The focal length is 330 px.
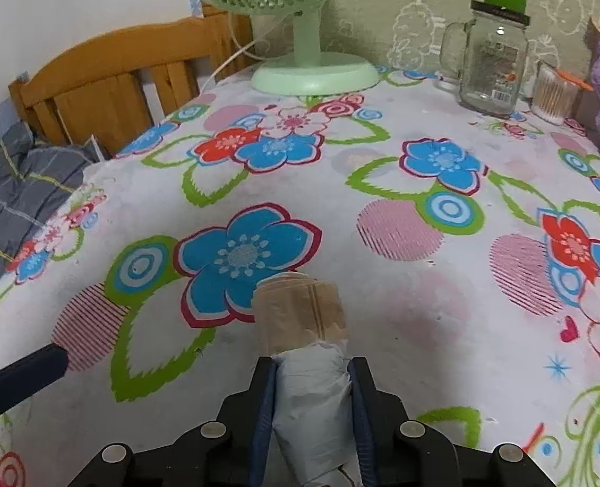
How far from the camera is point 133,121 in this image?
69.0cm

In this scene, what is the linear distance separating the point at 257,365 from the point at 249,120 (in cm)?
27.7

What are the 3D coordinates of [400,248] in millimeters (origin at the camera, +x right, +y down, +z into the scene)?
(57, 2, 181)

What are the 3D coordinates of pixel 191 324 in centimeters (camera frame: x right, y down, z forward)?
(-5.5, 4.0, 15.6)

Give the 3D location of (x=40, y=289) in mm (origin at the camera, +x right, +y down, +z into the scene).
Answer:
(-192, 26, 184)

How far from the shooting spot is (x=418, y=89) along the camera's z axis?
37.6 cm

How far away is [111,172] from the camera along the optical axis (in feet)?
0.924

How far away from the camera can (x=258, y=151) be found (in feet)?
0.886

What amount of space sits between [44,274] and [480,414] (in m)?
0.293

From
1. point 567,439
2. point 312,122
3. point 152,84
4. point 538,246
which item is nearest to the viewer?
point 567,439

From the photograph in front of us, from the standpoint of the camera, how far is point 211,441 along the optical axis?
6.7 cm

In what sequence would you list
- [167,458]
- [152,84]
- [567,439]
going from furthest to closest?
1. [152,84]
2. [567,439]
3. [167,458]

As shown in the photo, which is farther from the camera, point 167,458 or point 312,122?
point 312,122

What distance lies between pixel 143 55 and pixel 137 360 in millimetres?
650

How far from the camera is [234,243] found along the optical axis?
0.639 ft

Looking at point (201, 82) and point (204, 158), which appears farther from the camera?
point (201, 82)

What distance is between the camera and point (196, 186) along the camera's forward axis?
24.3 centimetres

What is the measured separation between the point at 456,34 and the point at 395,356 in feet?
1.545

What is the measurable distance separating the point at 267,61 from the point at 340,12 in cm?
14.8

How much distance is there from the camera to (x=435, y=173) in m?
0.235

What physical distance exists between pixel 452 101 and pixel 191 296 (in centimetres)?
37.2

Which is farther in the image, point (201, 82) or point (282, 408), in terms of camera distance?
point (201, 82)

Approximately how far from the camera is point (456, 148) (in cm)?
26.2
